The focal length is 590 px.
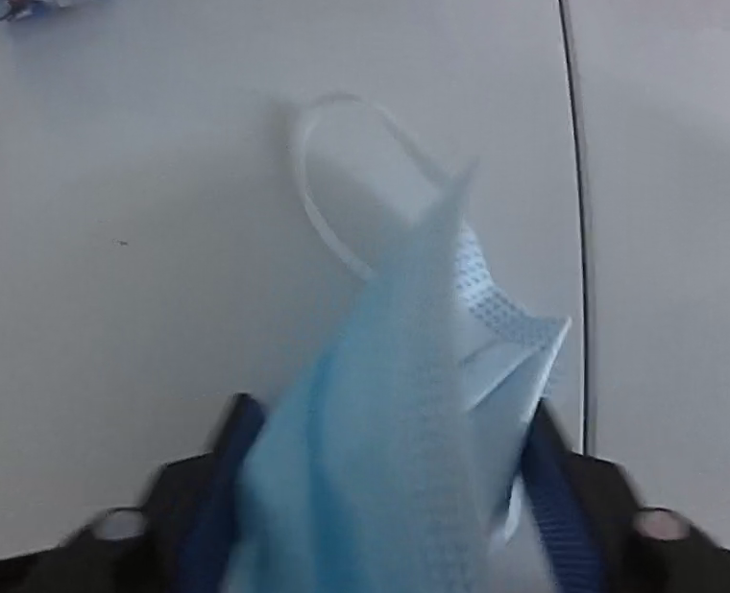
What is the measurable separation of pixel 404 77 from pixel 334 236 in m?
0.04

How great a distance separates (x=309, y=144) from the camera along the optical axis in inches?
5.24

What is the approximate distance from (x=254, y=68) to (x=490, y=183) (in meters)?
0.07

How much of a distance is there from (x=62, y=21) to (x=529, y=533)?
180 mm

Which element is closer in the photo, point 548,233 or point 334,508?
point 334,508

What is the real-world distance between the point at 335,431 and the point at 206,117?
8.2cm

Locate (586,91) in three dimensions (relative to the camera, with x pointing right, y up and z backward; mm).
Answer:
(57, 53, -139)

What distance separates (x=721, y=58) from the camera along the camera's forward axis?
14.4 centimetres

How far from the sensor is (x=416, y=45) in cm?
14.0

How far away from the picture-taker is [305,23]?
0.464ft

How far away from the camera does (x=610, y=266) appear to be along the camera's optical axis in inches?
5.04

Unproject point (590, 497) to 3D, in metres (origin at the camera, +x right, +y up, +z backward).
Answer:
(0.035, -0.032, -0.084)

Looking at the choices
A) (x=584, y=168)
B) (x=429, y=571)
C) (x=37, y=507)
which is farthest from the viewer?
(x=584, y=168)

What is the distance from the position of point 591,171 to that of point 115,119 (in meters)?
0.12

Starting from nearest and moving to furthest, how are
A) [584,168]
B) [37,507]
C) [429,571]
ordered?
1. [429,571]
2. [37,507]
3. [584,168]

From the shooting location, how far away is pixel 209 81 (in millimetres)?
137

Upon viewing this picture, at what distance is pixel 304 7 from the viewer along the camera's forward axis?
0.468 ft

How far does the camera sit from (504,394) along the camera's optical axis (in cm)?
11.1

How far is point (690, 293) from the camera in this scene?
0.416 feet

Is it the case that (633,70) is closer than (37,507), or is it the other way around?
(37,507)

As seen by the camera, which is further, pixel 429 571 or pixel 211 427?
pixel 211 427

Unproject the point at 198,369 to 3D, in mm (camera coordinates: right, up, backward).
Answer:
(-35, -16, -121)

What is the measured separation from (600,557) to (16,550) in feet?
0.40
